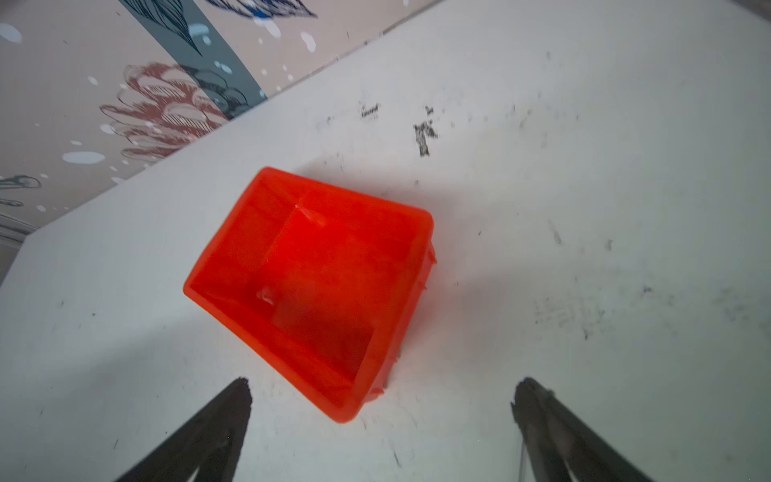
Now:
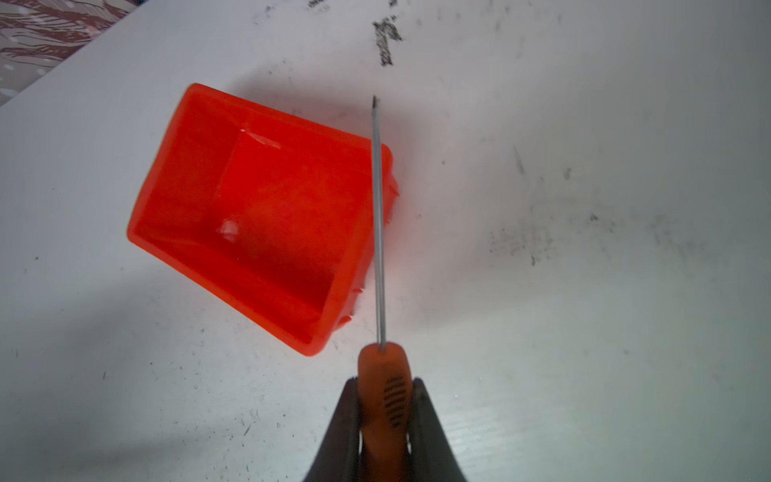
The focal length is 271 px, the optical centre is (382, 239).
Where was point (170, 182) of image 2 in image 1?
[230, 245]
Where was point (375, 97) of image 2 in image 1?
[415, 179]
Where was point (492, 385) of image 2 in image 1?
out of view
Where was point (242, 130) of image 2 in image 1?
[296, 206]
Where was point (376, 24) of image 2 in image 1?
[416, 127]
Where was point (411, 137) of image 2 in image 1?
[447, 212]
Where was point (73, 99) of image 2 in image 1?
[164, 184]
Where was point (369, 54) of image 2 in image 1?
[409, 148]
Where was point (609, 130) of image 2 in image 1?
[645, 205]
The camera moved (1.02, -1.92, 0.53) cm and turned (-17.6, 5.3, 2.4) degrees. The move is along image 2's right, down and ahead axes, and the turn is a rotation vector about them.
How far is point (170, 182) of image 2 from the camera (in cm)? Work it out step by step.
Same point in image 1: (230, 245)
Lens distortion: small
Without the rotation = (230, 245) rotated by (17.6, -5.3, -2.4) degrees = (187, 165)
Shift in x = 187 - 170 = 17 px
Pixels from centre = 187 - 382 = -195 px
Depth = (focal length * move right - pixels from centre * move ahead) / shift = (271 * 1.02 - (-195) * 0.53) / 17 = (276.42 - (-103.35)) / 17 = 379.77 / 17 = 22.3 cm
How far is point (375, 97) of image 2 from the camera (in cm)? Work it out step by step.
Same point in image 1: (415, 179)
Lens distortion: small, but non-square pixels can throw off triangulation
Depth ≈ 24.0 cm
